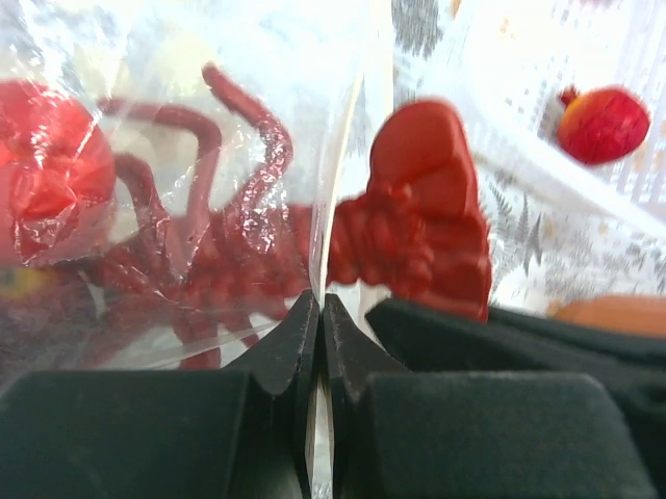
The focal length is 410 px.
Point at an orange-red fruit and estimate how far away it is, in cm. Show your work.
Location: (605, 125)
Edge pixels: (603, 88), (603, 162)
Span in the image = 162 - 88 = 74 px
True span: about 6.2 cm
Depth = focal length * true span / span in the image = 410 * 6.2 / 74 = 34.4 cm
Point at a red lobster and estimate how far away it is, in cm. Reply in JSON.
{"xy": [195, 270], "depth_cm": 24.6}
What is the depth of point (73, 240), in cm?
22.9
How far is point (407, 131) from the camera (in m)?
0.126
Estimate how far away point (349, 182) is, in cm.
31.8
